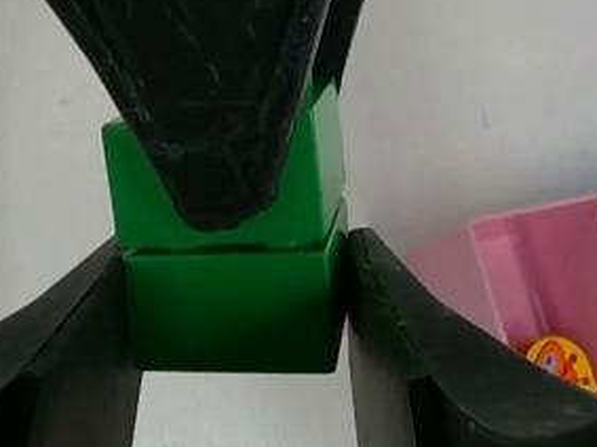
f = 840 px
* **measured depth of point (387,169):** 17.1 inches.
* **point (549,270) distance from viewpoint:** 16.8 inches.
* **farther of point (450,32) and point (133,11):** Point (450,32).
